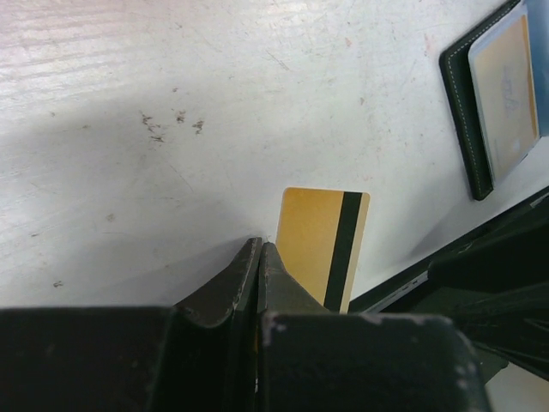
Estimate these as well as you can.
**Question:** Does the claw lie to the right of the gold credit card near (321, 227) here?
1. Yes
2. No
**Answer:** 2

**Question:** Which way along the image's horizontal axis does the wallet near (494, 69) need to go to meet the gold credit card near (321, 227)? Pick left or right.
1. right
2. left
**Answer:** 2

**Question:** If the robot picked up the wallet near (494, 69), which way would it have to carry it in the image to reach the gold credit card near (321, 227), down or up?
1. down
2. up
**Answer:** 1

